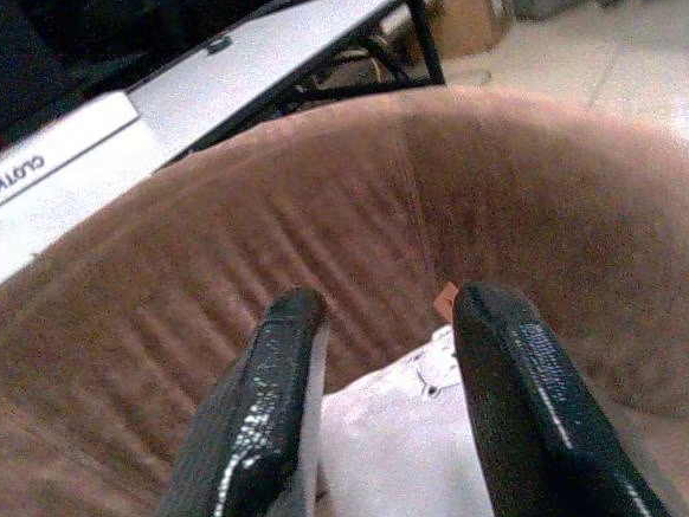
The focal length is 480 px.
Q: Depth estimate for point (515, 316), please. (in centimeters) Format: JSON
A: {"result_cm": 7.9}
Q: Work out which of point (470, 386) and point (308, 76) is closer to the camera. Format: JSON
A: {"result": "point (470, 386)"}
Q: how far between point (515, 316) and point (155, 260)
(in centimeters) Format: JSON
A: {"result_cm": 45.2}
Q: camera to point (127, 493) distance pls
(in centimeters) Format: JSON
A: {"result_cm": 43.9}
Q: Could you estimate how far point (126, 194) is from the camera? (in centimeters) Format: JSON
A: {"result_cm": 52.6}
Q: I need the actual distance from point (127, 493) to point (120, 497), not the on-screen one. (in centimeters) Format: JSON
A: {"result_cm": 0.6}
